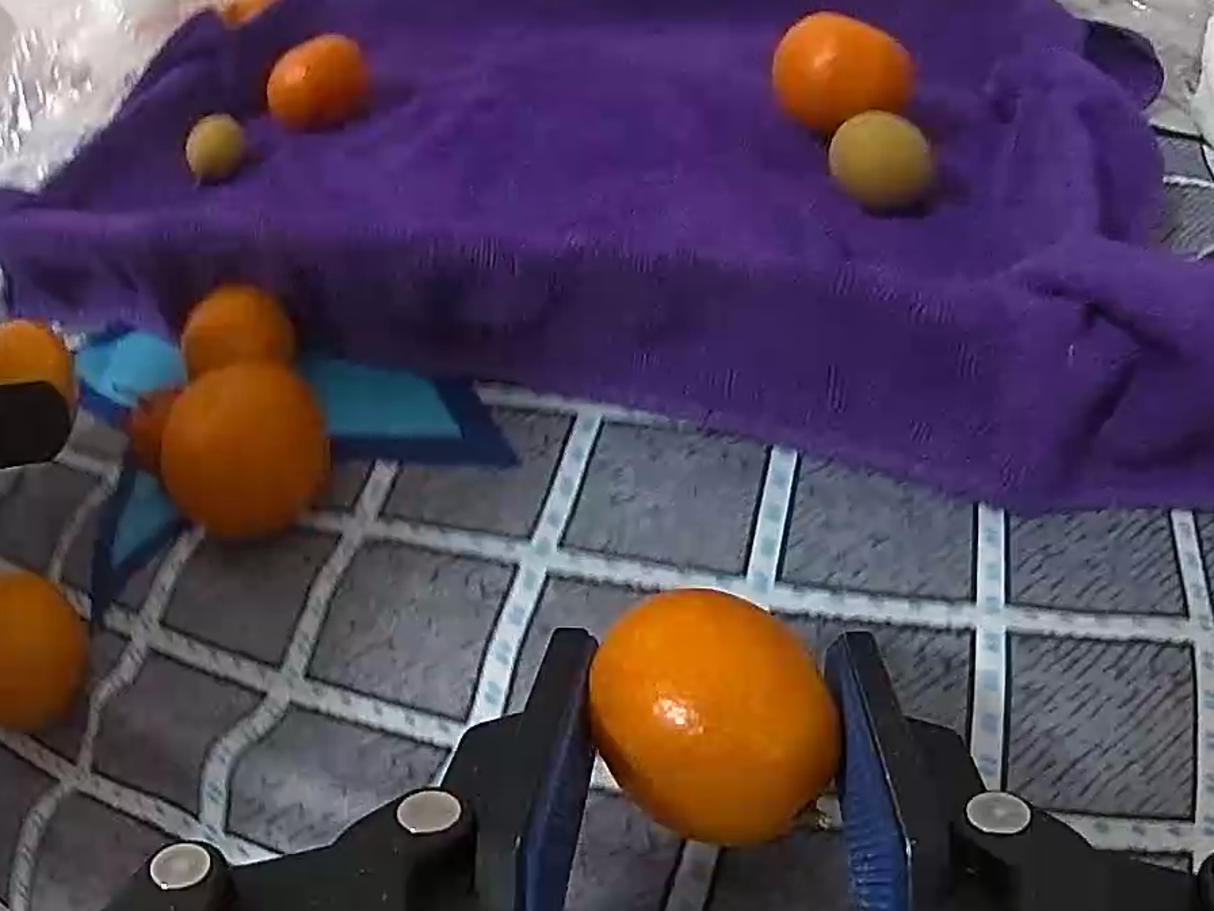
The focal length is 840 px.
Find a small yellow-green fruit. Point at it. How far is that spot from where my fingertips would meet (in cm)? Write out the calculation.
Where the fingertips would meet: at (718, 673), depth ≈ 12.9 cm
Small yellow-green fruit: at (881, 153), depth ≈ 20.4 cm
Forward = object depth − fingertip depth = 20.4 − 12.9 = 7.5 cm
Right of the fingertips ≈ 4.3 cm
Down from the fingertips ≈ -11.1 cm
Distance = √(forward² + right² + down²) = √(7.5² + 4.3² + (-11.1)²) = 14.1 cm
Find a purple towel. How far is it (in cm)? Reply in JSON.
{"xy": [572, 195], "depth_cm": 23.1}
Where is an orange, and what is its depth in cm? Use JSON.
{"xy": [714, 721], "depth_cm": 9.5}
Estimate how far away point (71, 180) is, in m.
0.223
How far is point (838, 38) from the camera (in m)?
0.218
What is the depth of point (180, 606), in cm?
15.2
